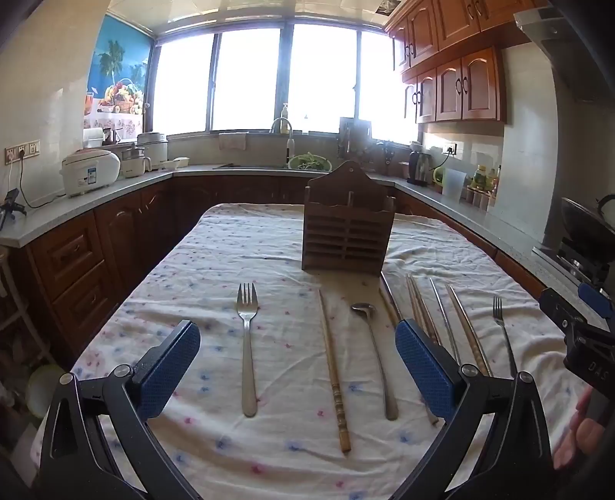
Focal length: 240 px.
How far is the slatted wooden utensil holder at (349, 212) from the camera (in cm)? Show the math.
Real span ~ 14.3 cm
Edges: (304, 213), (393, 220)
Apparent span = sqrt((393 - 304)**2 + (220 - 213)**2) = 89 px
Depth = focal length * real span / apparent span = 240 * 14.3 / 89 = 38.6 cm
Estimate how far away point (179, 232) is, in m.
1.485
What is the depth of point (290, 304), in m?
0.314
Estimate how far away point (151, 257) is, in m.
1.196
